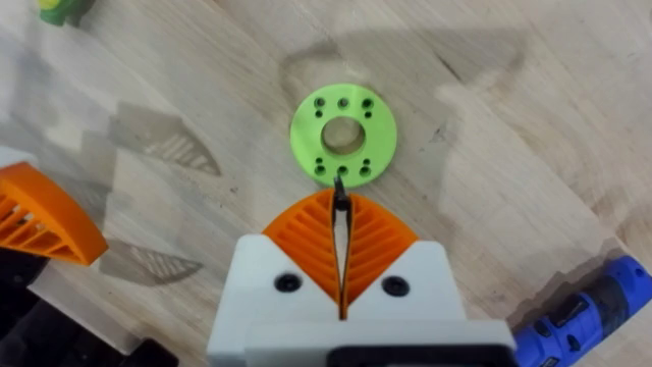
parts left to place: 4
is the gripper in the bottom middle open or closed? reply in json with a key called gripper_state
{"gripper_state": "closed"}

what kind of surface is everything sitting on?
a light wooden surface

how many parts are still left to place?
4 parts

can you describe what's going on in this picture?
a gripper with orange ribbed fingers and white mounts is pointing at a lime green ring with small holes on a pale wooden surface. a blue tool-like object sits at the lower right, and part of another orange and white gripper shows on the left. there's also a bit of something green and yellow in the top left corner.

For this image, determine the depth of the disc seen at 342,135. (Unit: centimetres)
From where the picture was taken, the disc seen at 342,135 is about 32.3 cm away.

